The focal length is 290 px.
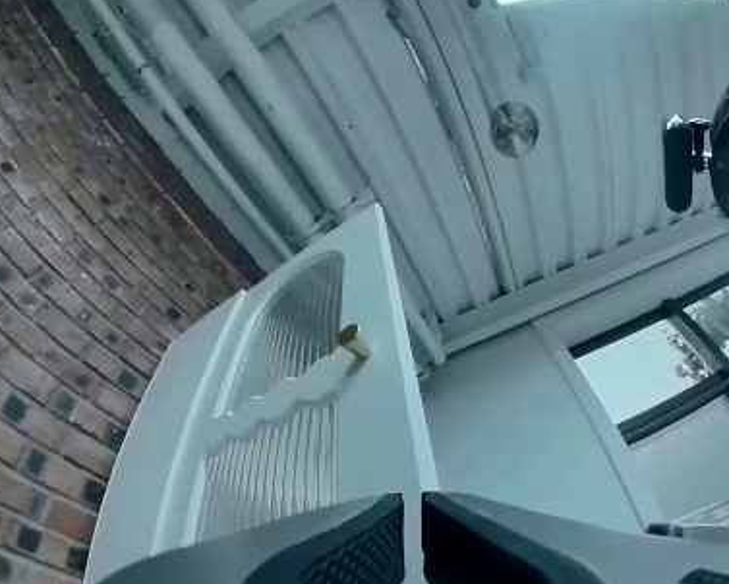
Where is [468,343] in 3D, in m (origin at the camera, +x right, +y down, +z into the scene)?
(0.667, 0.315, 1.769)

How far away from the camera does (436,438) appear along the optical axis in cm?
142.9

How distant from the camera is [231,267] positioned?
1.075m

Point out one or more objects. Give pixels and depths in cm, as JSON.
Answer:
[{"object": "louvred door", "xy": [289, 430], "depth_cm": 20.8}, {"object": "knob", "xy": [350, 339], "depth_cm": 21.2}]

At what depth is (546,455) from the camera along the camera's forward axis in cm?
104.7

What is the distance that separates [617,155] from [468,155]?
892mm

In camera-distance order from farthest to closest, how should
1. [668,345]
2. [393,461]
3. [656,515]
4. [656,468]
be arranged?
[668,345]
[656,468]
[656,515]
[393,461]

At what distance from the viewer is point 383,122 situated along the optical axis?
1302mm

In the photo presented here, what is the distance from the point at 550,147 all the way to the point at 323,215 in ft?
3.885

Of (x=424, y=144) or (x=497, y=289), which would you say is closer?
(x=424, y=144)

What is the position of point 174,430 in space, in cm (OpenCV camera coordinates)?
(-24.9, 16.4, 32.0)

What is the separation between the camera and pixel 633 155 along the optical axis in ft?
4.109

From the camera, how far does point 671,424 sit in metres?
0.989

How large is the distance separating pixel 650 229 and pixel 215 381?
247.2cm

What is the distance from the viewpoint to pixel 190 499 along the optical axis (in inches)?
9.03

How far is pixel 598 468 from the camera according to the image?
0.866 meters

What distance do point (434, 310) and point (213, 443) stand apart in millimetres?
1767

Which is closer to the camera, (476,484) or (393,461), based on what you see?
(393,461)
